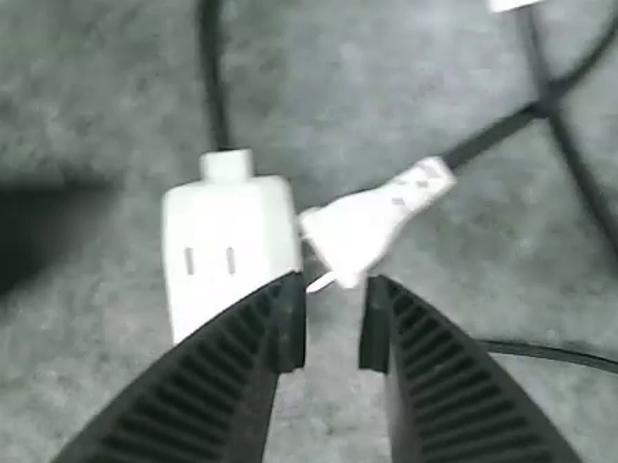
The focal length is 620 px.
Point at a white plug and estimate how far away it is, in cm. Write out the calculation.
Pixel: (232, 243)
Edge pixels: (163, 251), (296, 236)
Apparent size = √((296 − 163)² + (251 − 236)²) = 134 px
True size ≈ 3.3 cm
Depth = focal length × true size ÷ apparent size = 620 × 3.3 ÷ 134 = 15.3 cm
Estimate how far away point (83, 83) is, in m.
0.165
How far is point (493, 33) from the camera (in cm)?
16.8
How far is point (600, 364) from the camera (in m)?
0.182
